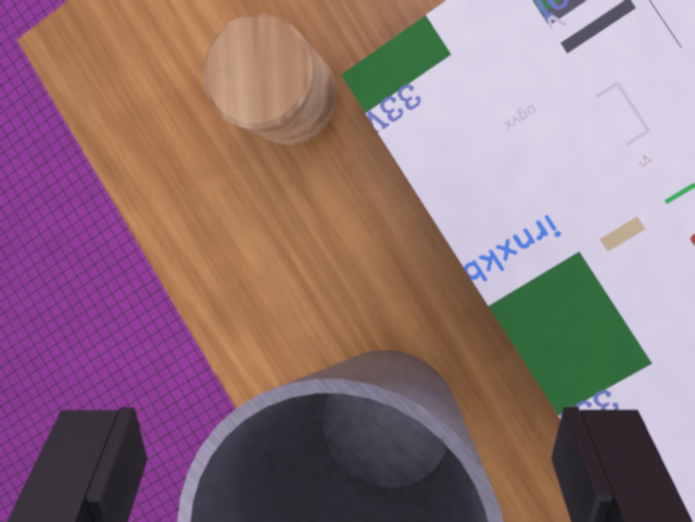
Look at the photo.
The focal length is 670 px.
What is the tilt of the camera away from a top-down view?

About 11°

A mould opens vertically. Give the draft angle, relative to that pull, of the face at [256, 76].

About 90°

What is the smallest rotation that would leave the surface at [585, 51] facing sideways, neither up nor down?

About 90°

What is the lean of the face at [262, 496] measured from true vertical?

About 7°

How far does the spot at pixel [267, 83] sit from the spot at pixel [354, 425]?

About 4.6 inches

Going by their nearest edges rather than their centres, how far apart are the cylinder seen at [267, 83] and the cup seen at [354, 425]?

About 2.8 inches

